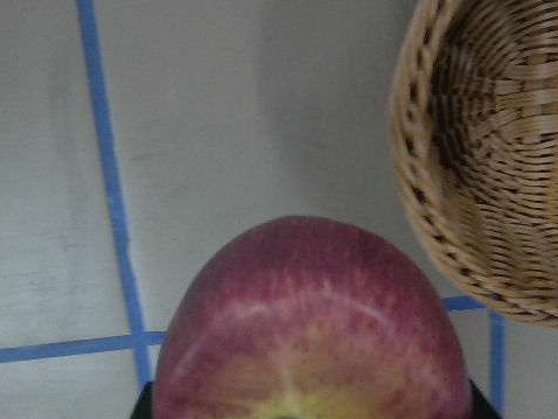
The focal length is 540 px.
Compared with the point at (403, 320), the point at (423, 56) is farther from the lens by 5.6 inches.
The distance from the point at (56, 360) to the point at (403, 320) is 12.1 inches.
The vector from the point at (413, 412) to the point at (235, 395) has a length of 1.4 inches.
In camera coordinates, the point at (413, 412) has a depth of 4.2 inches.
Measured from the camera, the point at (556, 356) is 14.6 inches away.
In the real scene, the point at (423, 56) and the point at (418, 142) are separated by 1.6 inches, point to point.
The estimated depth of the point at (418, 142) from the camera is 10.3 inches.
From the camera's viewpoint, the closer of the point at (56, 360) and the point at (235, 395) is the point at (235, 395).
